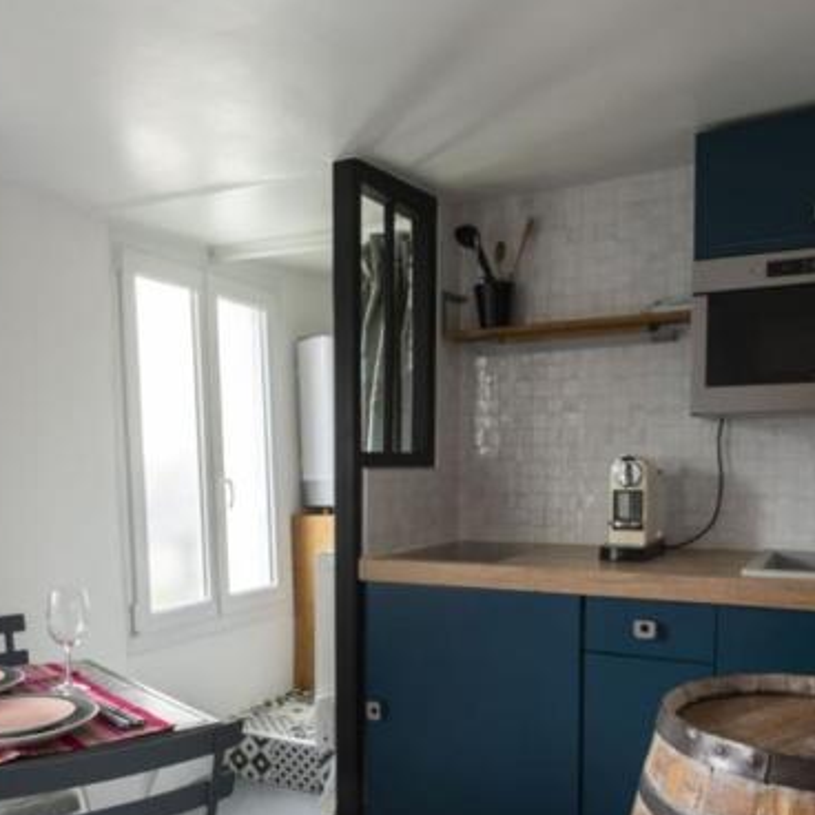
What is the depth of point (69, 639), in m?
1.938
